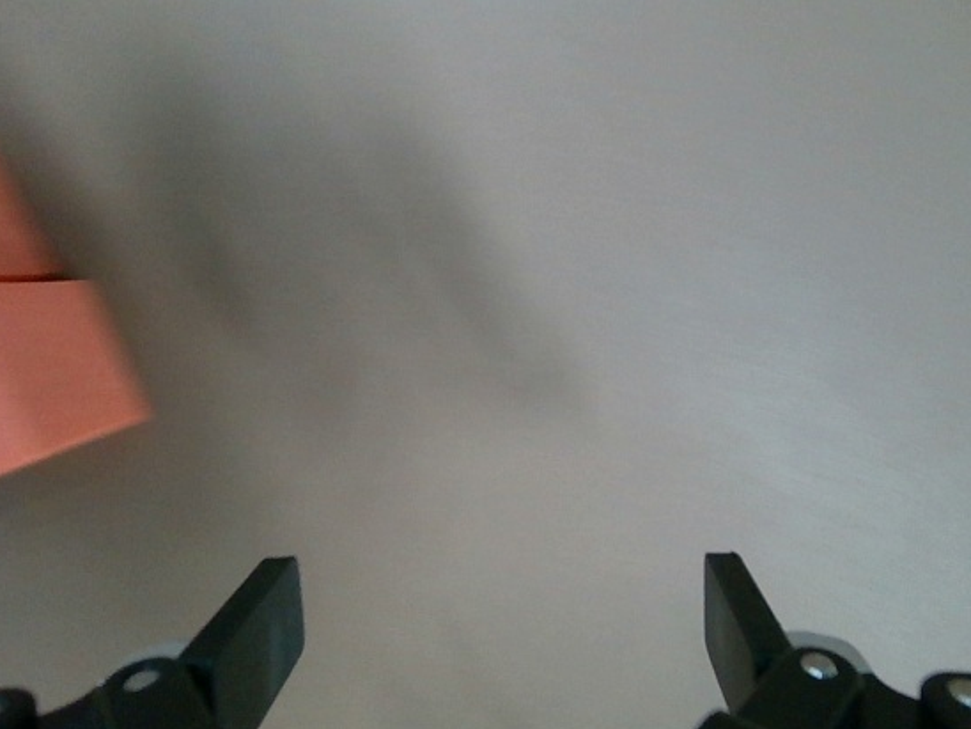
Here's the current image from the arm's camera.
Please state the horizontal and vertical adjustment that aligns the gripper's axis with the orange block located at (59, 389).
16.6 centimetres to the left, 2.2 centimetres up
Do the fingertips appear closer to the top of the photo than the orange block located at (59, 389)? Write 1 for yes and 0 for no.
0
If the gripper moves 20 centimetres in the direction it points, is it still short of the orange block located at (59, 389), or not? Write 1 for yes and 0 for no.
0
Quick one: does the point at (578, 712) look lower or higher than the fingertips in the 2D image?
lower
